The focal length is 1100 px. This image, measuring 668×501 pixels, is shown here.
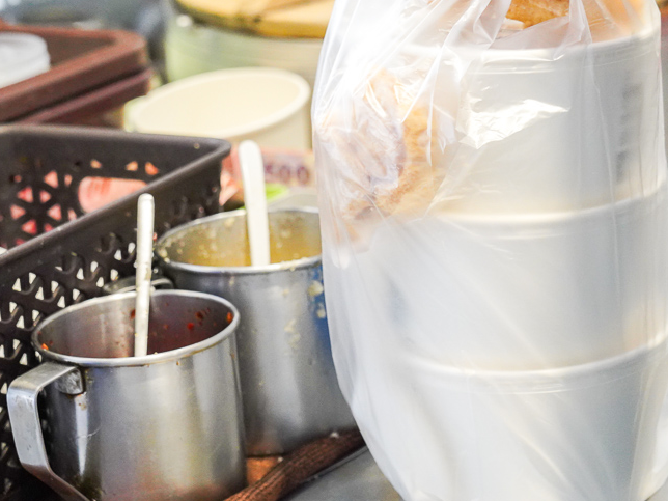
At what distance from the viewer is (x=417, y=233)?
2.27 ft

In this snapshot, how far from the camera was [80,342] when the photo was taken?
821 millimetres

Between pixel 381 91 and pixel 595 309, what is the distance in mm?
198

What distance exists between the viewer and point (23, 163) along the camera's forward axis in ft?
3.38

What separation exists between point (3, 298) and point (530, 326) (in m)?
0.37

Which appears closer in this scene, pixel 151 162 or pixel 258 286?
pixel 258 286

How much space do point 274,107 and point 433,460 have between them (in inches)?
27.6

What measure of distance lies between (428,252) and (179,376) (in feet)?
0.61

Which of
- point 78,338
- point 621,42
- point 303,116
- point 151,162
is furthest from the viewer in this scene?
point 303,116

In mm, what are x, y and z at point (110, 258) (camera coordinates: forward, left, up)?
(883, 176, -6)

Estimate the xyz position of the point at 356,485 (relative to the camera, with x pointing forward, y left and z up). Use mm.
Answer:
(851, -18, -179)

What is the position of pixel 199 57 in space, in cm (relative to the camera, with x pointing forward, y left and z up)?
(146, 18, 26)

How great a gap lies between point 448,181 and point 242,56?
785 millimetres

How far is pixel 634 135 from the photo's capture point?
0.69 m

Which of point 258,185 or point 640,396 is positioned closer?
point 640,396

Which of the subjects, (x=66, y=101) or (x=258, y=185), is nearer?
(x=258, y=185)

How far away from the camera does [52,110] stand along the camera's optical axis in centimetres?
110

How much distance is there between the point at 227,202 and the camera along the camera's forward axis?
1.10m

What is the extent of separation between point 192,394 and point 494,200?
243 millimetres

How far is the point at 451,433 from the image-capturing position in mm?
743

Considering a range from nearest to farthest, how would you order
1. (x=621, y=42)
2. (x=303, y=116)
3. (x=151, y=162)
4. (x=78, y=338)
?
(x=621, y=42) < (x=78, y=338) < (x=151, y=162) < (x=303, y=116)

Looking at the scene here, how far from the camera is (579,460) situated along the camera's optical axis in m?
0.74

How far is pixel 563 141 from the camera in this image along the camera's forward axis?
67cm
